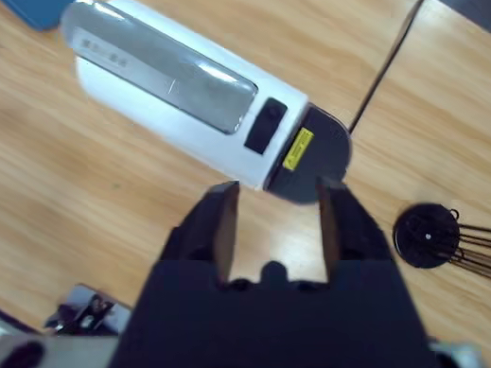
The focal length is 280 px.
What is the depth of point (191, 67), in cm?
23.4
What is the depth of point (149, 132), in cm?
44.9
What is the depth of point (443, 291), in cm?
48.2
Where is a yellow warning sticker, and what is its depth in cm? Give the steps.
Position in the image: (304, 137)
Edge pixels: (286, 168), (308, 130)
Apparent span = sqrt((308 - 286)**2 + (168 - 130)**2) = 44 px
Actual span ~ 4.5 cm
Depth = focal length * actual span / apparent span = 280 * 4.5 / 44 = 28.6 cm
